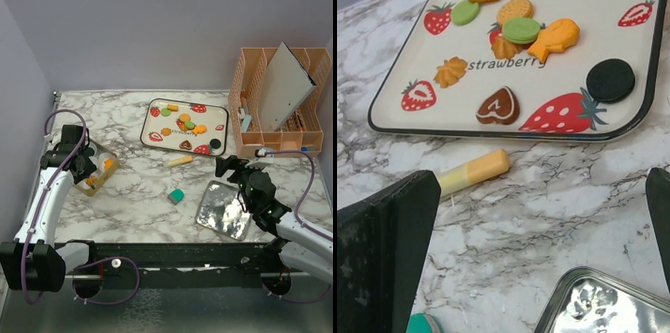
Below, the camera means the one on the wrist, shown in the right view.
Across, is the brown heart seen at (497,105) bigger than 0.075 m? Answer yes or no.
no
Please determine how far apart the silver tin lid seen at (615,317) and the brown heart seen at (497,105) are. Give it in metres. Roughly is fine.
0.23 m
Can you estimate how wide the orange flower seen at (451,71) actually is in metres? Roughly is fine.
0.04 m
